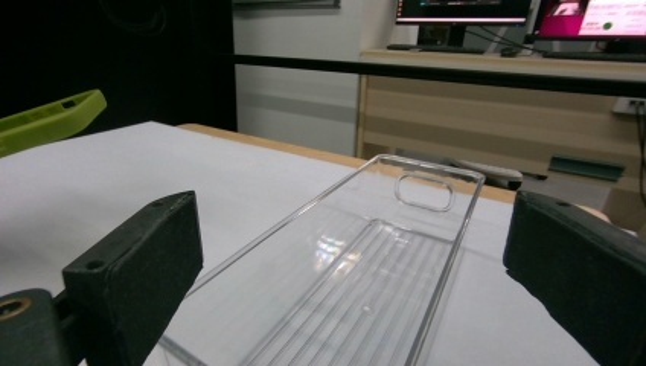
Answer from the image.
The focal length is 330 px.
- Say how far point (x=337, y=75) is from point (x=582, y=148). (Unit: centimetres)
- 101.3 cm
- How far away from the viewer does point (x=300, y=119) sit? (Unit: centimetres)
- 173.8 cm
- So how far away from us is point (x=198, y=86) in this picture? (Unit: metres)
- 1.561 m
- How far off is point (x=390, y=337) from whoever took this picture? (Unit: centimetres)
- 21.1 cm
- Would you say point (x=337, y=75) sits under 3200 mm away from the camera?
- Yep
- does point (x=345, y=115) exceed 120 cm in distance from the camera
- Yep
